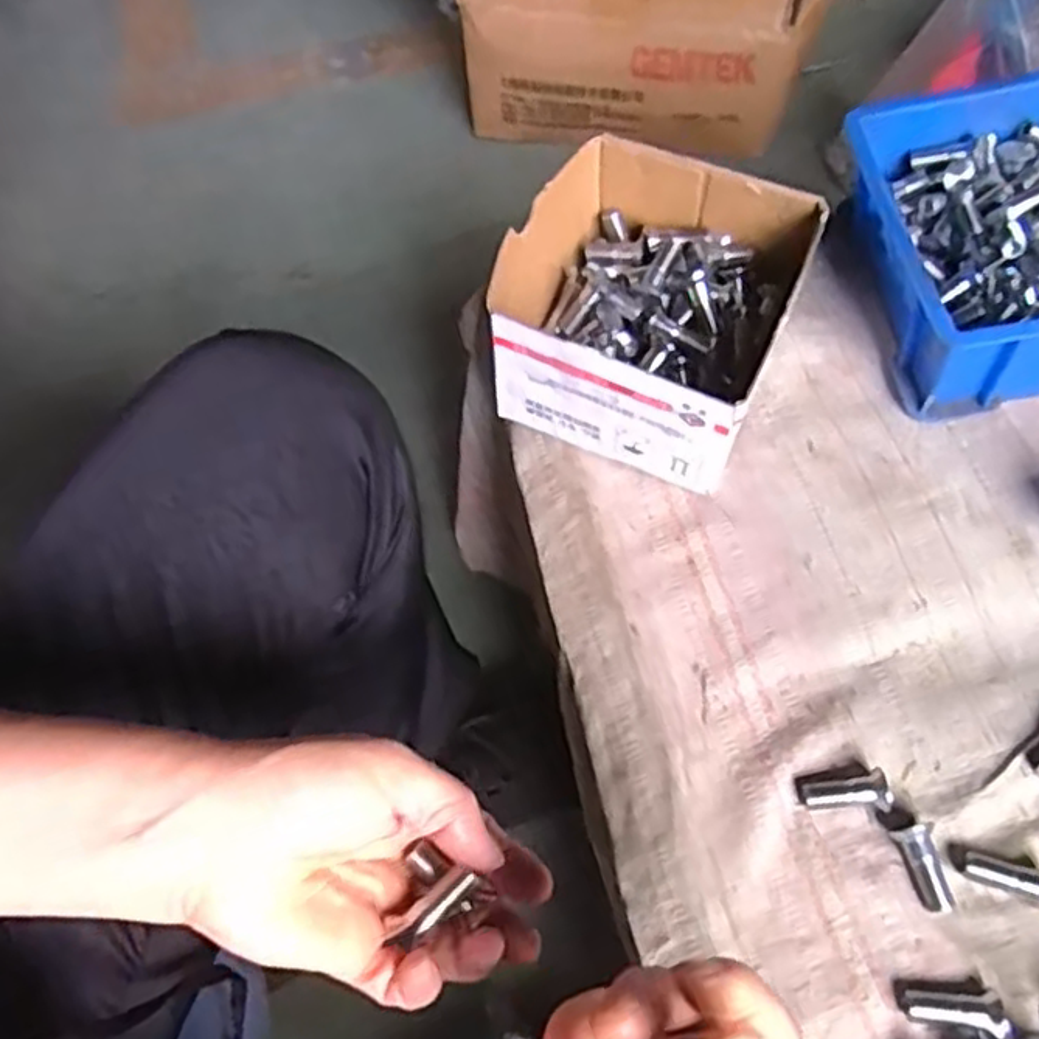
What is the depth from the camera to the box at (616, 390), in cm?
49.3
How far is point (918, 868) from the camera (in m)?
0.376
